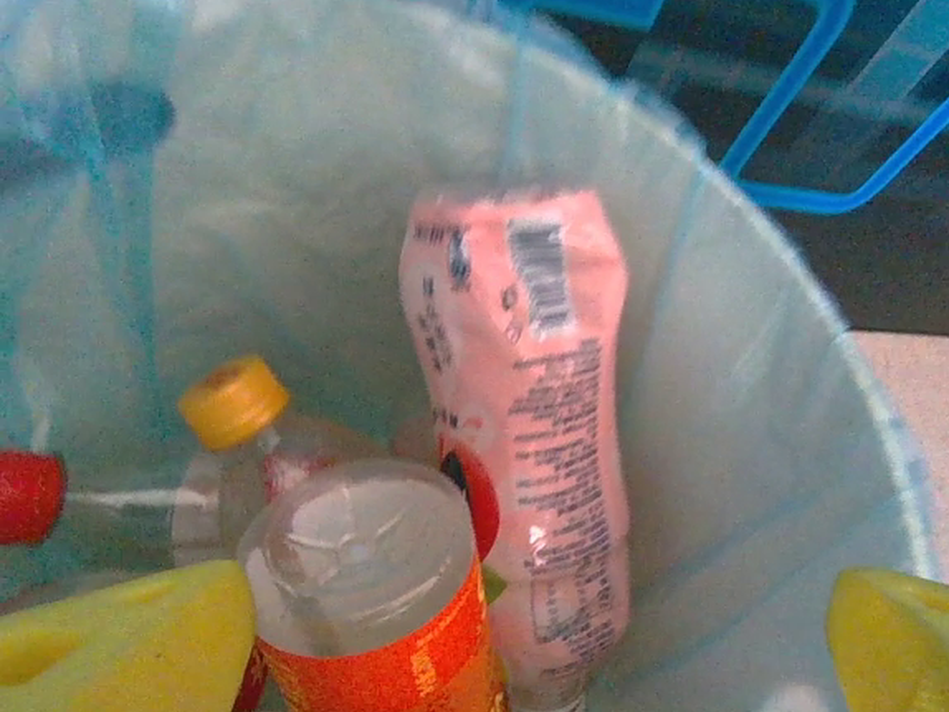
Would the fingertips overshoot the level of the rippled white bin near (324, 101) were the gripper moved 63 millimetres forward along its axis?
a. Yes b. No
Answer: b. No
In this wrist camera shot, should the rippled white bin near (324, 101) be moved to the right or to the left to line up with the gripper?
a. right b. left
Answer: a. right
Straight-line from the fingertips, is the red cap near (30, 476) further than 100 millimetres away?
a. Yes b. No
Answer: a. Yes
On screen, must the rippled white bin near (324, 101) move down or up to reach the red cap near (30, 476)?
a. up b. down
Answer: b. down
